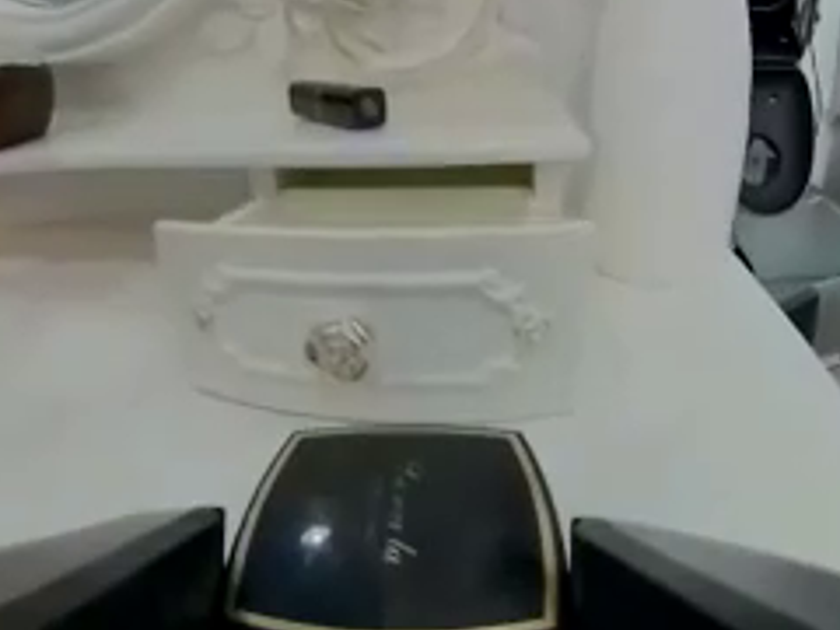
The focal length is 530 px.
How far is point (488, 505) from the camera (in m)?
0.101
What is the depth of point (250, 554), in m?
0.097
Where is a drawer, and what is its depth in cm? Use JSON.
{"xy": [337, 306], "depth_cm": 18.4}
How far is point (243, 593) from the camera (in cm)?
9.3
